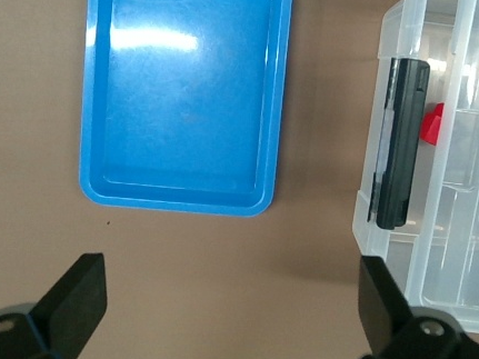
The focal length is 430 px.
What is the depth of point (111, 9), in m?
0.579
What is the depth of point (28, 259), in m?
0.616
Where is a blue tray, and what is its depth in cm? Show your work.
Position in the image: (187, 38)
Edges: (84, 77), (281, 94)
Apparent size = sqrt((281 - 84)^2 + (94 - 77)^2) = 198 px
True size ≈ 26.2 cm
Depth = focal length * true size / apparent size = 430 * 26.2 / 198 = 56.9 cm
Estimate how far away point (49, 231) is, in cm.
61.2
